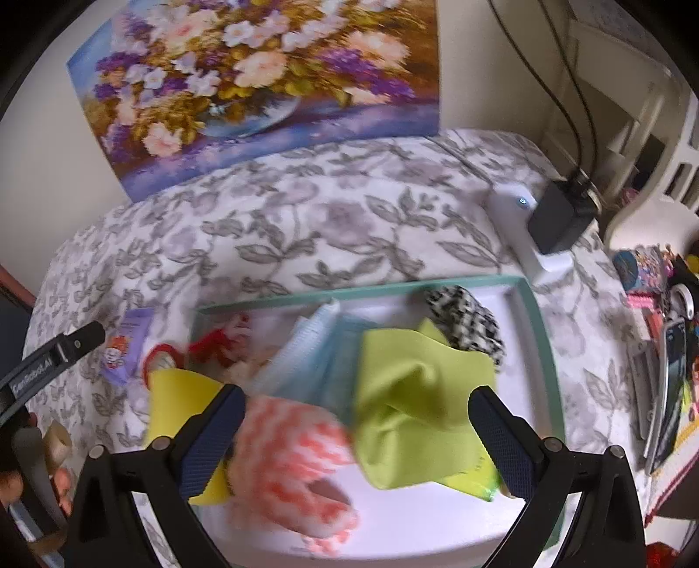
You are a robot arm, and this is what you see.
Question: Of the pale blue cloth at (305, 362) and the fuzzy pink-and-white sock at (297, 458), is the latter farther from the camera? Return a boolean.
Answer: False

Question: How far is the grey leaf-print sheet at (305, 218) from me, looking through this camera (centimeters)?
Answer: 28.6

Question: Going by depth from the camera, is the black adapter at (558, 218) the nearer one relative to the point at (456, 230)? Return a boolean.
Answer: True

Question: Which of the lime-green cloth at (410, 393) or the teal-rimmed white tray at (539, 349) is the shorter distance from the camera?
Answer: lime-green cloth

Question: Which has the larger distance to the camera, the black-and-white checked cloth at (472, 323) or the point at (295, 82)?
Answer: point at (295, 82)

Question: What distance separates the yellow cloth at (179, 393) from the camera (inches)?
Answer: 6.1

